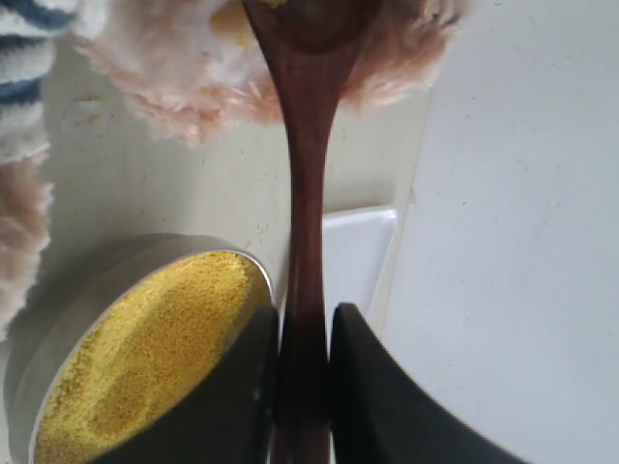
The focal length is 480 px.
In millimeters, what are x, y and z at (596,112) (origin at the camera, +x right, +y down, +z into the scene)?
(261, -90, 435)

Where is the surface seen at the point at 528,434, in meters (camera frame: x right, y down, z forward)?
(0.265, 0.267, 0.578)

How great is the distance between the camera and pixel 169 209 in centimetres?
27.7

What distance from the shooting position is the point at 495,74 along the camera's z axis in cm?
48.0

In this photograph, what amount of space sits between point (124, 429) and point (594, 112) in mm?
448

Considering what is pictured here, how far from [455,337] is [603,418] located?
6.71 inches

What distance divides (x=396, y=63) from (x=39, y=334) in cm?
21.8

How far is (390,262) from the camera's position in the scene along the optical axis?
0.61 metres

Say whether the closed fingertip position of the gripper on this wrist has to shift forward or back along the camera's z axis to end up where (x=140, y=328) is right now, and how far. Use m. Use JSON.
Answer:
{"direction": "forward", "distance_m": 0.124}

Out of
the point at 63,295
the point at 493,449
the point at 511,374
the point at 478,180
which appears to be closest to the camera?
the point at 493,449

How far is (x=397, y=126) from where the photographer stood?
48.9 cm

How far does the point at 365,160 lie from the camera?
1.497 ft

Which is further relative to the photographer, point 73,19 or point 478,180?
point 478,180

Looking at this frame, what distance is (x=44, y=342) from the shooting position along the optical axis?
186mm

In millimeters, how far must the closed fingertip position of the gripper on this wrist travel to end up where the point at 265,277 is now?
150

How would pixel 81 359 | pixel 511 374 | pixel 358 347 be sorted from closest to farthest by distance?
pixel 358 347, pixel 81 359, pixel 511 374

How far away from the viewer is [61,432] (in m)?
0.20

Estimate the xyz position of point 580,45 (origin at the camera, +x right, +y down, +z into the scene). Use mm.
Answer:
(242, -148, 427)

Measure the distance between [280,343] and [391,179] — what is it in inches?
17.12

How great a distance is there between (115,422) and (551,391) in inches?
19.36

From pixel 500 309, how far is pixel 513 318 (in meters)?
0.02

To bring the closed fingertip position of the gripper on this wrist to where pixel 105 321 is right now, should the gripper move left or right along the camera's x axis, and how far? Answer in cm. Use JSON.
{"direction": "left", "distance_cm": 8.3}

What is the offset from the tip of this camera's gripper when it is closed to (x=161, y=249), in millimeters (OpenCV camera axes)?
(-64, -15, 91)

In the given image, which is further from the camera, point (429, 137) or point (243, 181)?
point (429, 137)

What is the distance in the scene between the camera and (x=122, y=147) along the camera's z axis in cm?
23.9

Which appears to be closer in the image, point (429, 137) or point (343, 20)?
point (343, 20)

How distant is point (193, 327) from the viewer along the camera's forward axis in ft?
0.90
